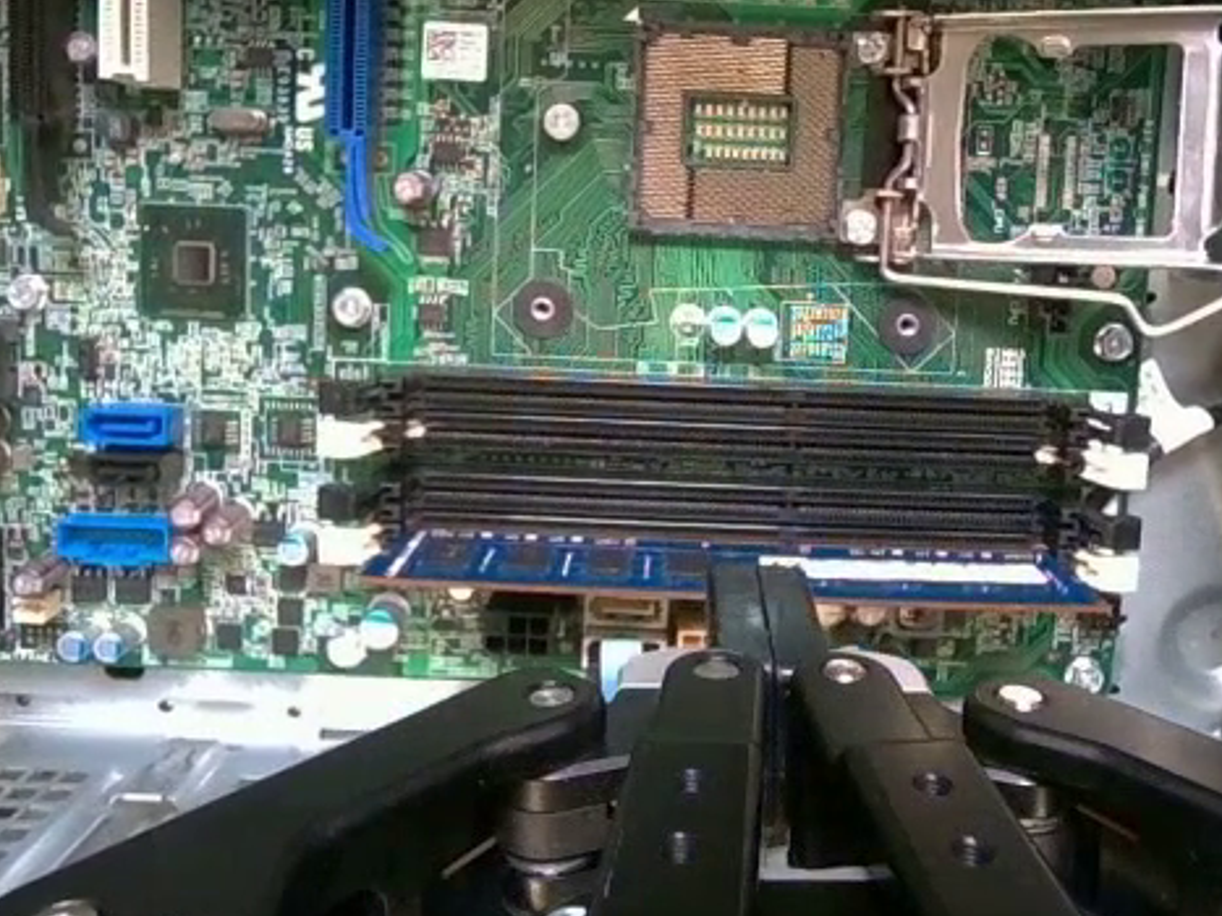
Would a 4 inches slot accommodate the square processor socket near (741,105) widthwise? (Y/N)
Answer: Y
